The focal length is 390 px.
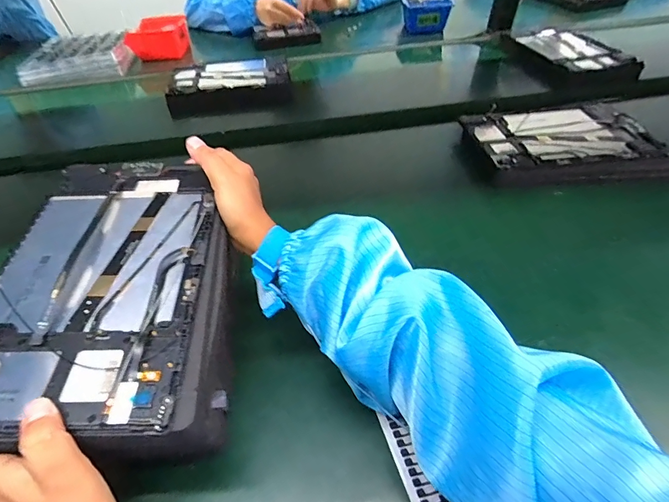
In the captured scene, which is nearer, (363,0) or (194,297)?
(194,297)

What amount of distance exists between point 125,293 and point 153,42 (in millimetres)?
854

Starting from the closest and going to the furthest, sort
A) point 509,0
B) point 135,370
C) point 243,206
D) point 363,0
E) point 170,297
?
point 135,370, point 170,297, point 243,206, point 509,0, point 363,0

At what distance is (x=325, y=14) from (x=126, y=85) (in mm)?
591

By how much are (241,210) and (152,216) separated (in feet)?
0.241

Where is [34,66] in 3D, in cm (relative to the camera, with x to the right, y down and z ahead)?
(-67.7, -41.4, 80.5)

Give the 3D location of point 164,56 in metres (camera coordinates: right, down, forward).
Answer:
(-0.408, -0.466, 0.885)

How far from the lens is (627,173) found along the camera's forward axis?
22.80 inches

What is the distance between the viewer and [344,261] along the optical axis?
28.0cm

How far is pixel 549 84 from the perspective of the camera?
0.868 meters

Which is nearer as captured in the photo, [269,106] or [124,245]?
[124,245]

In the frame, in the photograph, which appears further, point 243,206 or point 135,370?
point 243,206

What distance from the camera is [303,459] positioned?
299mm

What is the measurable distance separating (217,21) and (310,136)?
54.5cm

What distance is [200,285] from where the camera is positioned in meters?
0.263

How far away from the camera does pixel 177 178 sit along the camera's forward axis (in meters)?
0.335

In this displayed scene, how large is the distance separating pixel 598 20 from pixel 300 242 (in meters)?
1.338

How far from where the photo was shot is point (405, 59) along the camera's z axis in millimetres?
1040

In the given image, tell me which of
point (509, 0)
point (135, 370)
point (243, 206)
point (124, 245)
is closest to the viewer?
point (135, 370)

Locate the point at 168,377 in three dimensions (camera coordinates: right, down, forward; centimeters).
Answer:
(-9.7, 7.3, 21.6)

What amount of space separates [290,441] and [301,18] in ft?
3.116

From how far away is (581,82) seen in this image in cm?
82.7

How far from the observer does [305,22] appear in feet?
3.086
